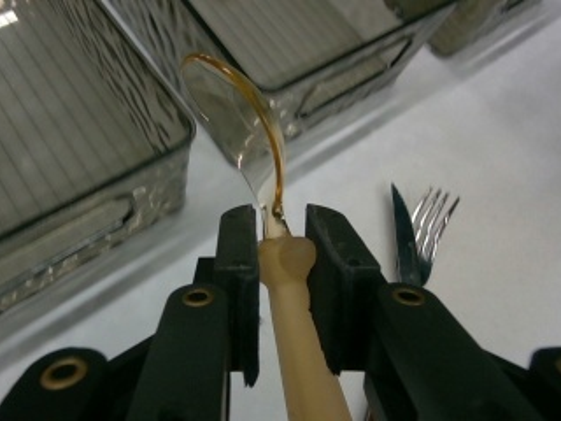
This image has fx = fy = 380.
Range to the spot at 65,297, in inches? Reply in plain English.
Along the camera's viewing axis, the spot at 65,297 is 7.2 in out.
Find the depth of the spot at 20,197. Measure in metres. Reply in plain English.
The estimated depth of the spot at 20,197 from the camera is 0.194 m.
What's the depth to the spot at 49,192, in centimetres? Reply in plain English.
From where the picture was taken, the spot at 49,192 is about 19.9 cm away.
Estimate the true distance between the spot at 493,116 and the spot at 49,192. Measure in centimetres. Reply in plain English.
From the spot at 493,116 to the spot at 49,192 it is 31.0 cm.
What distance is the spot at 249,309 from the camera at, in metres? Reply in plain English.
The spot at 249,309 lies at roughly 0.079 m from the camera.
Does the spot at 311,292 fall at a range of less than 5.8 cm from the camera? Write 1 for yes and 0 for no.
0
